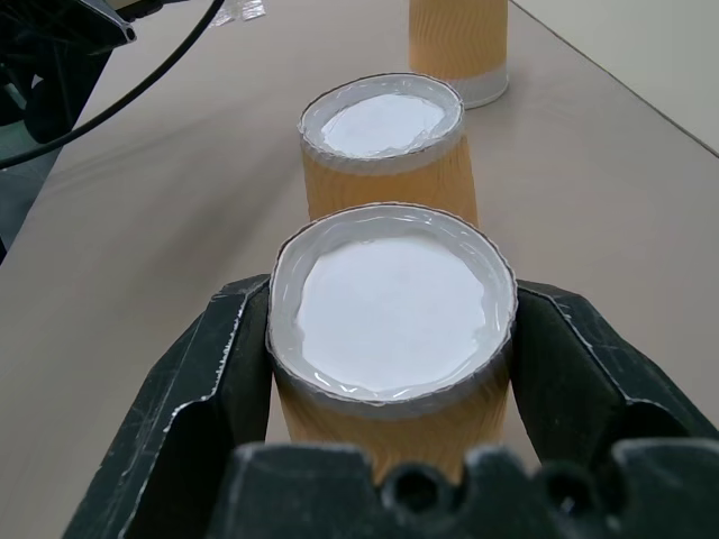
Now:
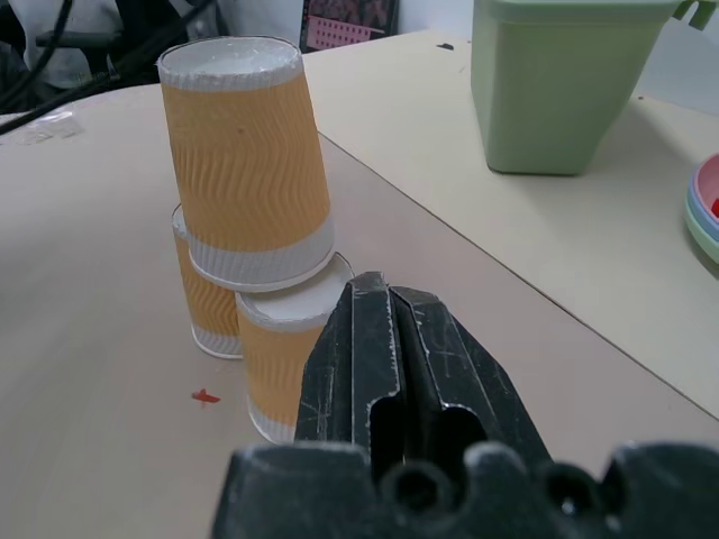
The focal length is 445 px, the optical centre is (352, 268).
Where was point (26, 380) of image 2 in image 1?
[142, 278]
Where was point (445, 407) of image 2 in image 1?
on the gripper
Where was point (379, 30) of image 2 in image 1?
out of view
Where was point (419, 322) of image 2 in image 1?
on the gripper
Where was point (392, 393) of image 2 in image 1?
on the gripper
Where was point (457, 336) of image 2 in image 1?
on the gripper
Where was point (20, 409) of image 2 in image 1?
[129, 311]
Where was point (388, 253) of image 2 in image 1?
[623, 191]
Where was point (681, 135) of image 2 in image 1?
out of view
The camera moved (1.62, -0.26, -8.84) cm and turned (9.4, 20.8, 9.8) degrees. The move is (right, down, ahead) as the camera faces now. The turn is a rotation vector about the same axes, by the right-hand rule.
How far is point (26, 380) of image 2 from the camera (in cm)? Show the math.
Match in image 1: (142, 278)
Lens distortion: small
Corrected for the turn = (142, 278) rotated by (-9.4, -20.8, -9.8) degrees = (-106, 432)
Parallax in x = -106 - 26 = -132 px
Pixels from centre = -106 - 352 = -458 px
Depth = (focal length * move right - pixels from centre * move ahead) / parallax = (445 * 1.62 - (-458) * (-8.84)) / (-132) = (720.9 - 4048.72) / (-132) = -3327.82 / (-132) = 25.2 cm
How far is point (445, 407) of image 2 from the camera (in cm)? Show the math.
Match in image 1: it moves with the camera, so can't triangulate
Depth ~ 5.9 cm
